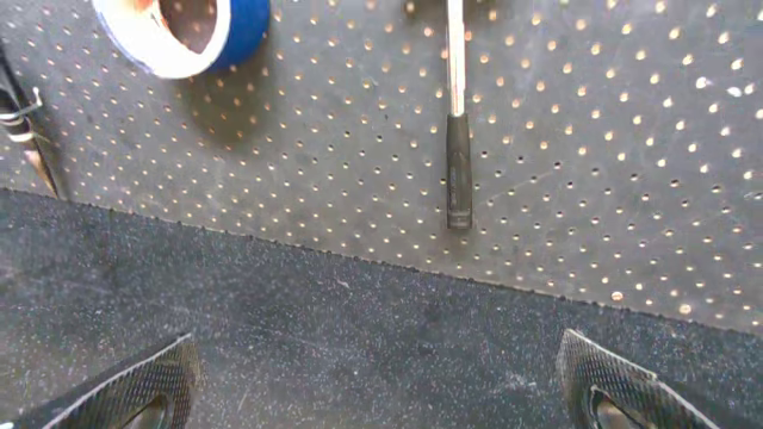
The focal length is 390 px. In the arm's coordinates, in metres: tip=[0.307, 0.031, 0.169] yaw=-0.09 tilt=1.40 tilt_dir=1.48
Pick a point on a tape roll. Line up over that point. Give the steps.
Tape roll: pixel (185, 30)
Where the gripper would land: below the image
Error right in the image ≈ -0.148 m
Error up in the image ≈ 0.246 m
Image right, in the arm's axes = (cos(yaw), sin(yaw)) = (cos(-0.09), sin(-0.09)) = (0.996, -0.090)
Image up, in the arm's axes = (-sin(yaw), cos(yaw)) = (0.090, 0.996)
Move = error right × image right + error up × image up = -0.148 × (0.996, -0.090) + 0.246 × (0.090, 0.996) = (-0.125, 0.258) m
Target = tip + move = (0.307, 0.031) + (-0.125, 0.258) = (0.182, 0.289) m
Distance to move = √((-0.125)² + 0.258²) = 0.287 m
Lined up already (within 0.02 m)? 0.287 ≥ 0.02, so no
